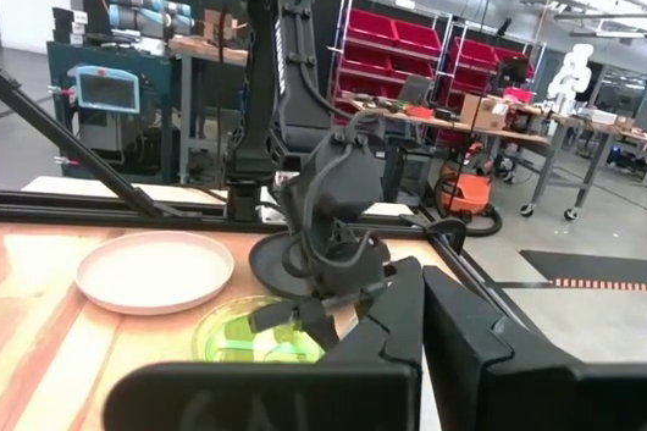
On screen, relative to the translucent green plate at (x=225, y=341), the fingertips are higher.
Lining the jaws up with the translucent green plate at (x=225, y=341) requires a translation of 19cm to the left and 24cm down.
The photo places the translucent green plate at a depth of 45cm.
